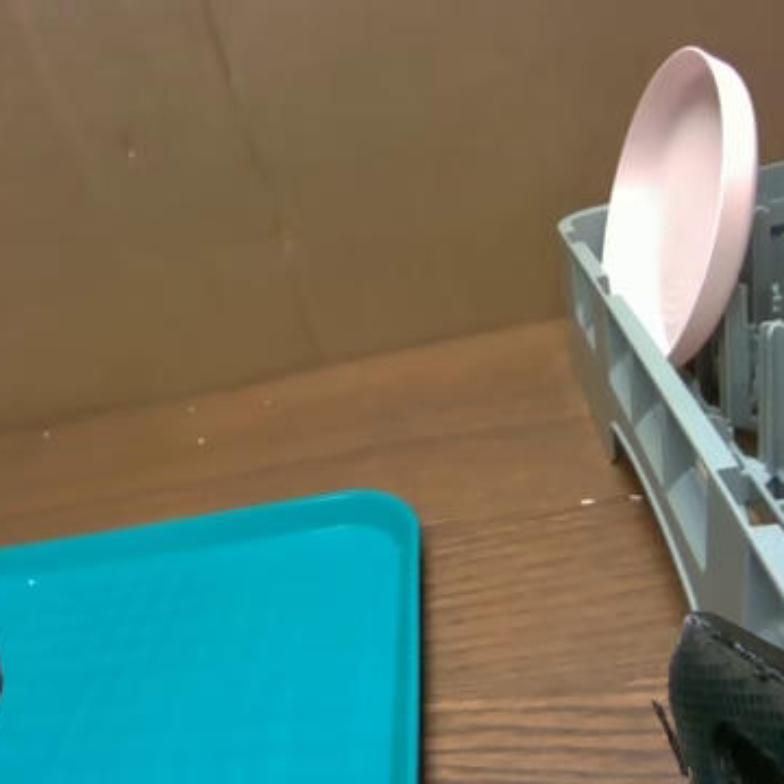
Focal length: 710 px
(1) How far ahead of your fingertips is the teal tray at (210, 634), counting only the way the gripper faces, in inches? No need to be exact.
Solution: 8in
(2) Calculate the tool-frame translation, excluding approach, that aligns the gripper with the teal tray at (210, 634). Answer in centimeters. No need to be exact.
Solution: 7cm to the left, then 20cm down
